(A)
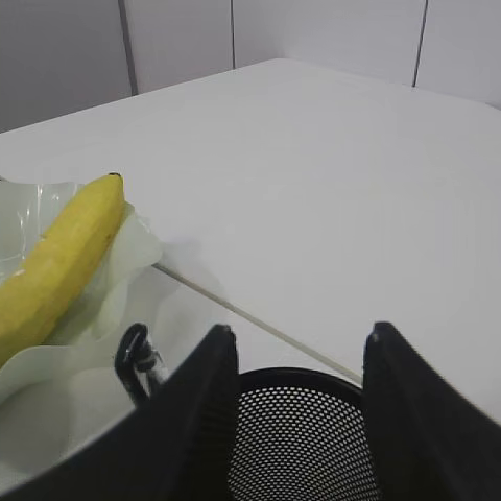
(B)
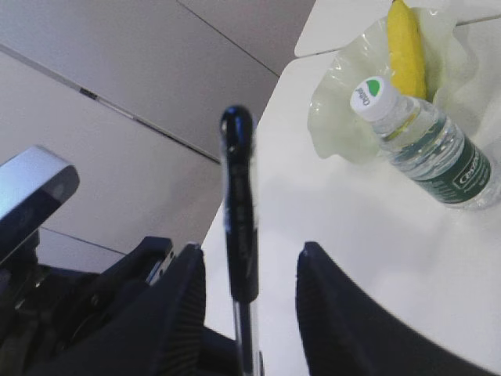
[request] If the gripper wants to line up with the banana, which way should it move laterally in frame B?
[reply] Right
